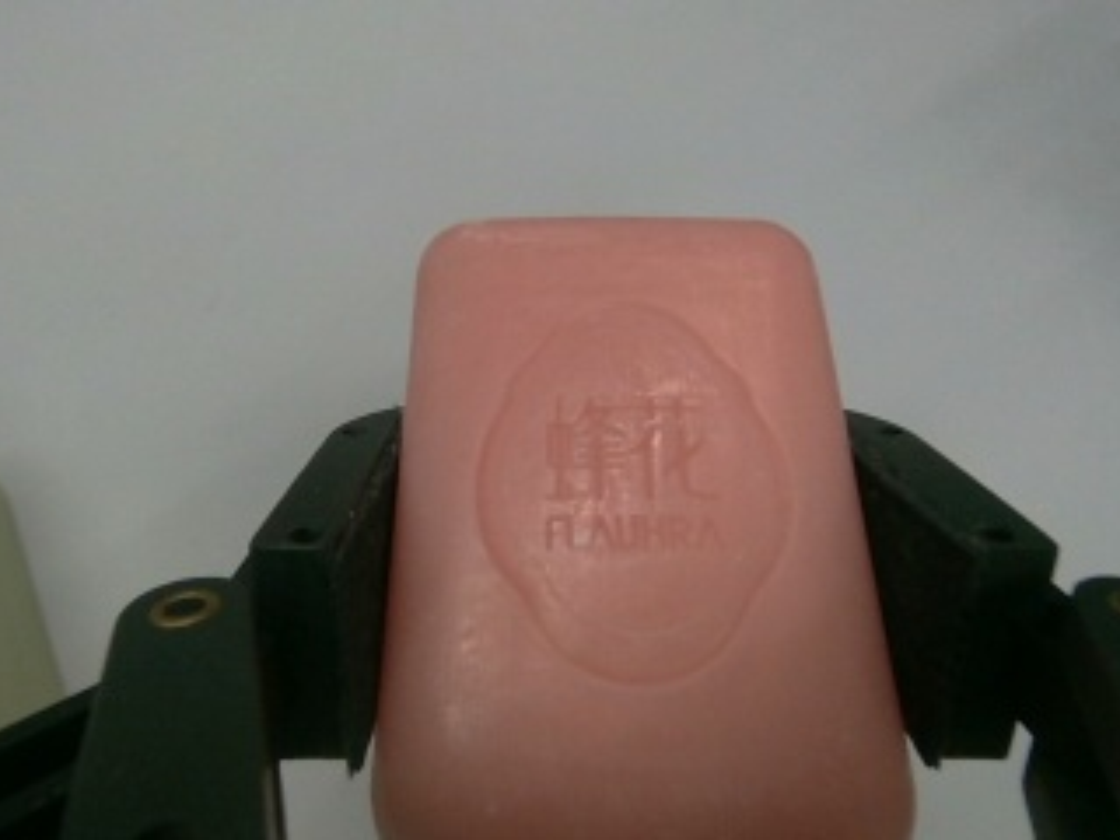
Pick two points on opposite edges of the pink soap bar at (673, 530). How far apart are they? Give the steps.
Physical size ≈ 5.0 cm
Edges: (397, 530), (862, 530)
Size in pixels = 862 − 397 = 465 px
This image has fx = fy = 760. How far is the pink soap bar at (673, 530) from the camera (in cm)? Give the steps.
Distance = focal length × physical size ÷ size in pixels = 760 × 5.0 ÷ 465 = 8.2 cm
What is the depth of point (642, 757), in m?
0.070
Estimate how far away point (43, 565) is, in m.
0.177
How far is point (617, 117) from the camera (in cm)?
25.0
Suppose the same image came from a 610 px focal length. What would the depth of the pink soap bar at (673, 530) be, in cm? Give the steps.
Distance = focal length × physical size ÷ size in pixels = 610 × 5.0 ÷ 465 = 6.6 cm
